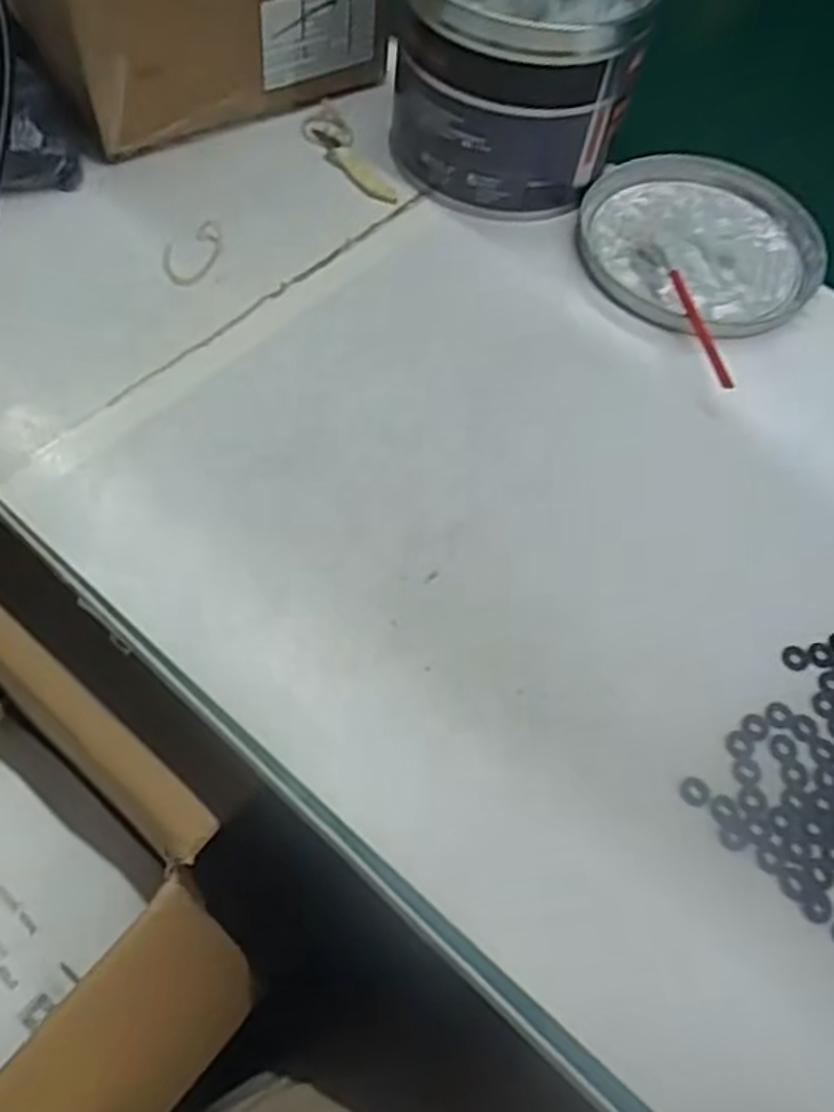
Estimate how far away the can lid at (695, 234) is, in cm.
46.1
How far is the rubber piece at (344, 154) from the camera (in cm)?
47.9
